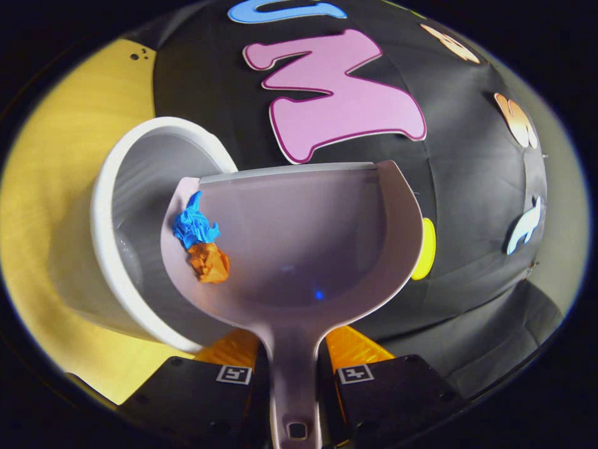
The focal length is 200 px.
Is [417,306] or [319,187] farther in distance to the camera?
[417,306]

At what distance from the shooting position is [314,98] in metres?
0.30

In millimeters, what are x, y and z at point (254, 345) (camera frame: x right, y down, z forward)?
(-24, 75, 88)

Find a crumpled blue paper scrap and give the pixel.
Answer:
(194, 226)

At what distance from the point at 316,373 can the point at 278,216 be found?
0.13m

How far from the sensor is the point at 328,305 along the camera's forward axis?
5.15 inches

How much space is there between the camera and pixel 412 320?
0.47 meters

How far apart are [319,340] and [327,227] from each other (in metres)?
0.10

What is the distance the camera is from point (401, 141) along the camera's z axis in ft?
1.02

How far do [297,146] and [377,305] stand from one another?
1.093ft

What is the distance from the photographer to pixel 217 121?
0.35m

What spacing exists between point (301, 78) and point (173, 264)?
40.0cm

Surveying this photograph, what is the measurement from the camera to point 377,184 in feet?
0.56

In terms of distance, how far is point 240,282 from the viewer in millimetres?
144

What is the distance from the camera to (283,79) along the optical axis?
0.950ft

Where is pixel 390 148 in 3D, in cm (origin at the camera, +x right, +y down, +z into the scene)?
(17.2, -16.2, 32.0)

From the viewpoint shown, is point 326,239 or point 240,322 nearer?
point 240,322

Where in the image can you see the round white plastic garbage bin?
[107, 249]

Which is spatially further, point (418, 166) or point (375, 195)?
point (418, 166)

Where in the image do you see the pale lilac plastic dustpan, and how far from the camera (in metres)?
(303, 249), 0.153 metres
